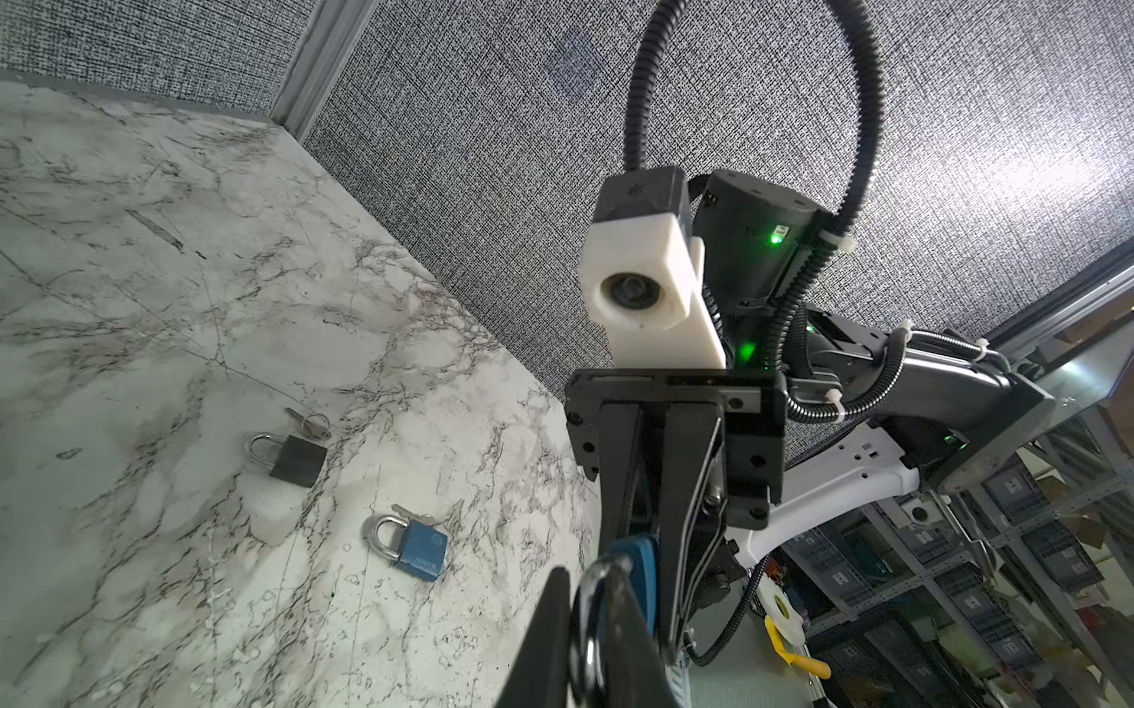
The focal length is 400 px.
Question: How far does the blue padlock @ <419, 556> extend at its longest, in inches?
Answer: Estimated 2.5 in.

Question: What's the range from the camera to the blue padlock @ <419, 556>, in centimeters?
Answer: 31.6 cm from the camera.

